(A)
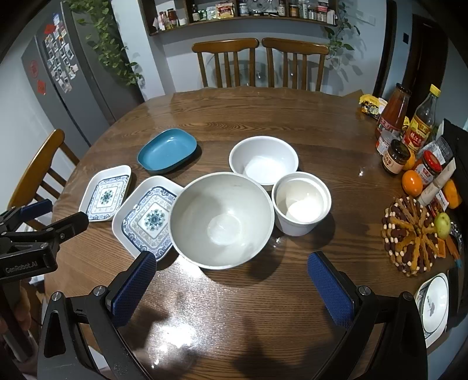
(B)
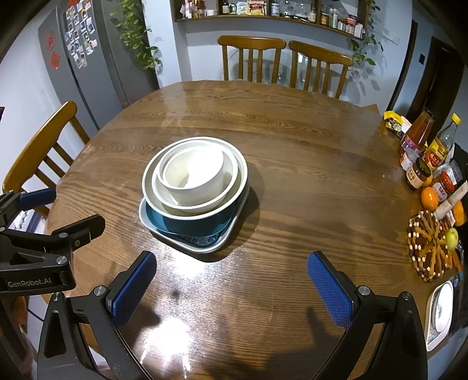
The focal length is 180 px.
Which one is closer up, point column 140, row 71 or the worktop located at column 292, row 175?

worktop located at column 292, row 175

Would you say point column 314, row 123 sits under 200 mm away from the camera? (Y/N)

N

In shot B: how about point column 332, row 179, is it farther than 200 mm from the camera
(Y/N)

Y

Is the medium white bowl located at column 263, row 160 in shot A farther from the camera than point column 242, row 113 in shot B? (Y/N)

N

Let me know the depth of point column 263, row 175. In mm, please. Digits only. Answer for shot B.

307

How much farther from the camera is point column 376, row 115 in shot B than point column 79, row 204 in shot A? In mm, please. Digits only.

121

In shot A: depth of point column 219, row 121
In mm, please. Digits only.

439

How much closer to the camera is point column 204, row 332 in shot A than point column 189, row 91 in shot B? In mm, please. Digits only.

327

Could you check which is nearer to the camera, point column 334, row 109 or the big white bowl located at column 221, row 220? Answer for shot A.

big white bowl located at column 221, row 220

